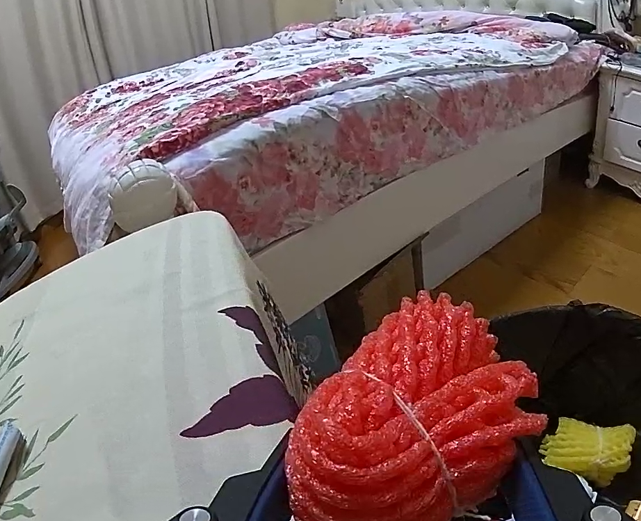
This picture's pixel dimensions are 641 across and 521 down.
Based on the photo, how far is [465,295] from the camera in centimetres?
111.8

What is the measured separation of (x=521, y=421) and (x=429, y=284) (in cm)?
108.5

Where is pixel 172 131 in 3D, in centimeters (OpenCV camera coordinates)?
(-22.7, -19.8, 59.8)

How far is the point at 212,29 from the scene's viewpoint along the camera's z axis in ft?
8.719

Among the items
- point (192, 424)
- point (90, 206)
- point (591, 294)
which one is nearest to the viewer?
point (192, 424)

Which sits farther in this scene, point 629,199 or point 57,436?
point 629,199

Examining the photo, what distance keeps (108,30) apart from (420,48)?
7.365ft

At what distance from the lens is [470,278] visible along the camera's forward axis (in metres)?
1.175

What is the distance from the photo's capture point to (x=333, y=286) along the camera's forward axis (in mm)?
838

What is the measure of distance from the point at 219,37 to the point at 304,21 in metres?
0.692

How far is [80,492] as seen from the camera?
14.5cm

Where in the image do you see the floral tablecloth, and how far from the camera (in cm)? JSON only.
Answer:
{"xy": [119, 349], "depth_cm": 21.9}

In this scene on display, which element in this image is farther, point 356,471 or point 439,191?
point 439,191

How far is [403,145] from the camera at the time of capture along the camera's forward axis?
81.4 centimetres

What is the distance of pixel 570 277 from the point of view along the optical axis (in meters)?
1.094

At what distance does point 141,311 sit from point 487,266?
1135 millimetres

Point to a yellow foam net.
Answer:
(589, 446)

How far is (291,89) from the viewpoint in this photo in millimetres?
726

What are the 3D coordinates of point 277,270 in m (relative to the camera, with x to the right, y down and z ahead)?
(-0.074, 0.017, 0.734)
